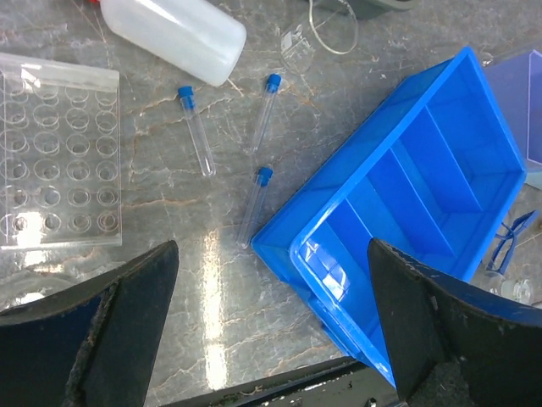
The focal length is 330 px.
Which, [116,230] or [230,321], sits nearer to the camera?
[116,230]

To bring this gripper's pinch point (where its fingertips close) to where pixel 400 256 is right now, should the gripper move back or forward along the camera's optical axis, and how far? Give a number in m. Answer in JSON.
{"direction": "back", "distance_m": 0.033}

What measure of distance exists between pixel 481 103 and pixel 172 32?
1.239 feet

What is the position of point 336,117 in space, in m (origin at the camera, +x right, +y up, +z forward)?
(0.073, 0.104, 0.396)

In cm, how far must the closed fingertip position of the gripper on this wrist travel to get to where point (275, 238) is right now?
15.1

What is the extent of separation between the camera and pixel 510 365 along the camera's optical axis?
6.0cm

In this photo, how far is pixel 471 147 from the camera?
468 mm

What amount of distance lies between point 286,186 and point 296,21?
7.41 inches

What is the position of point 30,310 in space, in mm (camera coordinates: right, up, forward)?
(-56, -24, 74)

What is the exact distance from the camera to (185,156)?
307 millimetres

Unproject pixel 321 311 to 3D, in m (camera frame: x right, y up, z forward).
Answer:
(0.042, -0.097, 0.302)

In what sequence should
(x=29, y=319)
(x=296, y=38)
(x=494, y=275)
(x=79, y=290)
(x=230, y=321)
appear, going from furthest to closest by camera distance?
(x=494, y=275) > (x=296, y=38) > (x=230, y=321) > (x=79, y=290) > (x=29, y=319)

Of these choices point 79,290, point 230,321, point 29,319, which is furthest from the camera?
point 230,321

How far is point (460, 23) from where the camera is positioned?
1.723ft

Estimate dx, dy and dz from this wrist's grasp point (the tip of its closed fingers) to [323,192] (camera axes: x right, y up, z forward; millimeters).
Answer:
(46, 30, 159)

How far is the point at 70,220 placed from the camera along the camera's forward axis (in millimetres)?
260

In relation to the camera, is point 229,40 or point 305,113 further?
point 305,113

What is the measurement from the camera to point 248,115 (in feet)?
1.113

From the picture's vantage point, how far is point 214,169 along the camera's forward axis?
1.033ft

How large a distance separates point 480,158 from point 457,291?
1.525ft

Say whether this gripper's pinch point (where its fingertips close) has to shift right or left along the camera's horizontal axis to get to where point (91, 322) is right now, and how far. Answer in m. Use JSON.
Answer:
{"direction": "left", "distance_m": 0.043}

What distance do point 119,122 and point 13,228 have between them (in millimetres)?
113

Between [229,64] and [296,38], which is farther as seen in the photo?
[296,38]

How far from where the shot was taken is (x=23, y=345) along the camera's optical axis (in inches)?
2.30

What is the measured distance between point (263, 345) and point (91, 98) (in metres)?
0.278

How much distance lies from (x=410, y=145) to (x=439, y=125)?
84 millimetres

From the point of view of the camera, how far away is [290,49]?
366 millimetres
